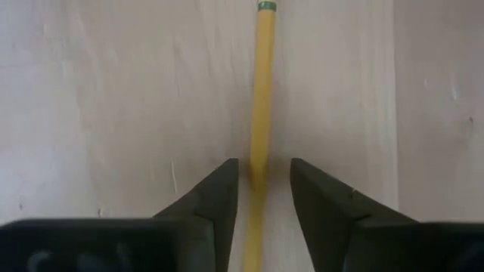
Give the two-axis move, ignoring depth, that centers the gripper on the yellow pencil @ 262,90. Report lengths in m.
=> The gripper is lined up with the yellow pencil @ 262,90 once it moves 0.003 meters to the left and 0.039 meters up.
